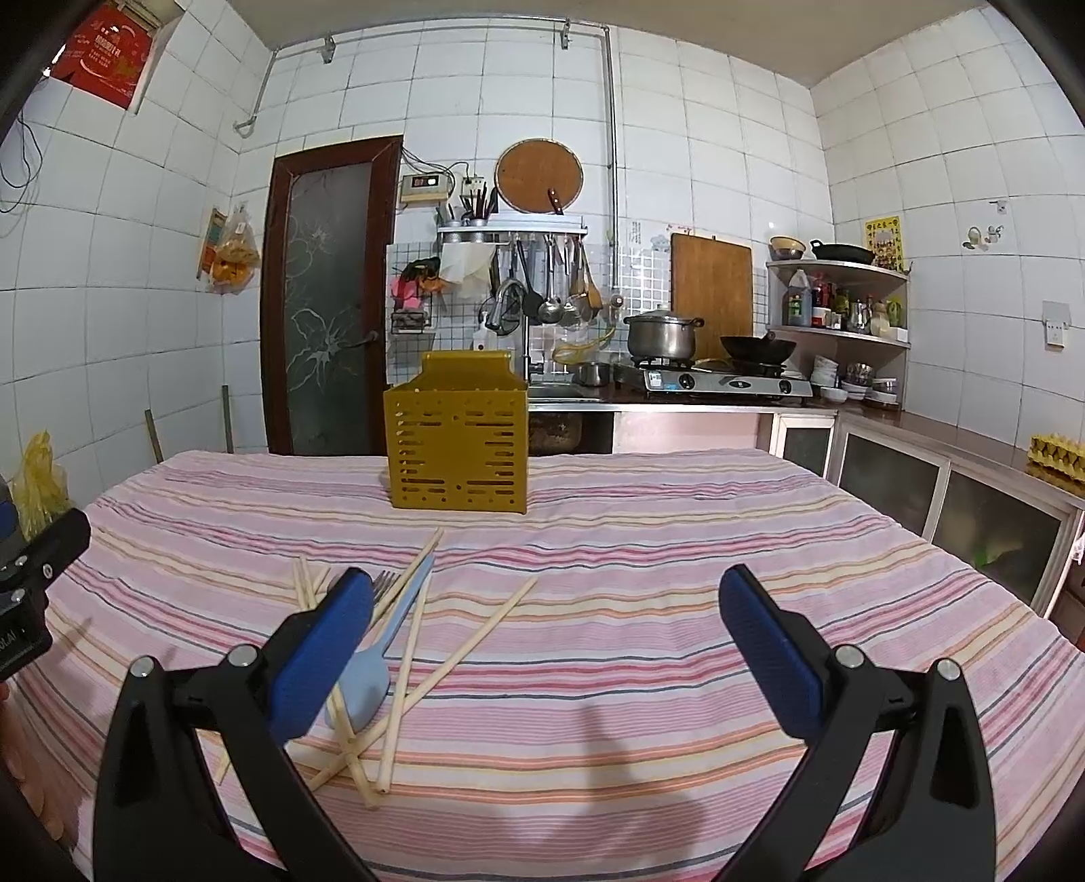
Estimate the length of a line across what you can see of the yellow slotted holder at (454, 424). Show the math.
Physical span ≈ 15.2 cm
Edge pixels: (386, 432), (527, 432)
Span in the image = 527 − 386 = 141 px
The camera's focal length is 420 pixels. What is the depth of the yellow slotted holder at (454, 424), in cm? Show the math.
Distance = focal length × physical span / span in the image = 420 × 15.2 / 141 = 45.3 cm
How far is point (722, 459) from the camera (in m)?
0.595
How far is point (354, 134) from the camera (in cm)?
136.2
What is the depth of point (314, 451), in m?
1.736
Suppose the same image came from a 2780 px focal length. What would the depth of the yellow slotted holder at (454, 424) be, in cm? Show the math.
Distance = focal length × physical span / span in the image = 2780 × 15.2 / 141 = 299.7 cm
